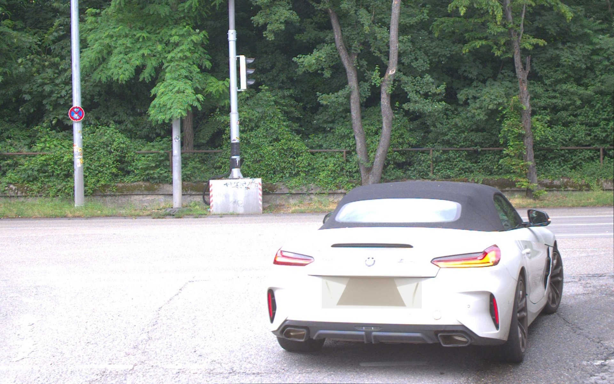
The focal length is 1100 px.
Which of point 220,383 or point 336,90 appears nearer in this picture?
point 220,383

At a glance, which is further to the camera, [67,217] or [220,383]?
[67,217]

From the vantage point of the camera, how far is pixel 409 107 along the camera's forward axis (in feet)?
112

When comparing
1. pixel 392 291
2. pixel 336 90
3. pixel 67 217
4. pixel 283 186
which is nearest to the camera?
pixel 392 291

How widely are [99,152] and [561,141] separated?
13354mm

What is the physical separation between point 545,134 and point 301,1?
7.97 meters

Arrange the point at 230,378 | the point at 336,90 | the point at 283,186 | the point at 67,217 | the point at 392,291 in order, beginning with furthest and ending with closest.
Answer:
the point at 336,90
the point at 283,186
the point at 67,217
the point at 230,378
the point at 392,291

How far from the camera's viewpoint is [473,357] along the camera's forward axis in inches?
285

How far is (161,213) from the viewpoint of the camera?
29.5 m

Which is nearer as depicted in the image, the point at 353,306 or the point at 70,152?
the point at 353,306

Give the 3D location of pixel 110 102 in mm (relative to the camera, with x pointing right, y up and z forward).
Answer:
(-5834, 2543, 32942)

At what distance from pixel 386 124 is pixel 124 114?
26.8 ft

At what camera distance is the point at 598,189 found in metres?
31.5

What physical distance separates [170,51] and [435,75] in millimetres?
7794

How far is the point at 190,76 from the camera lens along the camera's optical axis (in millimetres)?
30627

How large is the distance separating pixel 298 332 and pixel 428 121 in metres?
25.6

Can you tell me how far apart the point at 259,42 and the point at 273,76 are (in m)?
2.22

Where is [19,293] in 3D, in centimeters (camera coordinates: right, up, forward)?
(-335, -123, 1288)

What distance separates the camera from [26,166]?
32015 millimetres

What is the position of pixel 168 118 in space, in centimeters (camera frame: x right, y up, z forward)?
(-374, 191, 3008)

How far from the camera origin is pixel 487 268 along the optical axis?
7412mm

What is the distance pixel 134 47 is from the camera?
31.2m

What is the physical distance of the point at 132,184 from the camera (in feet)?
103
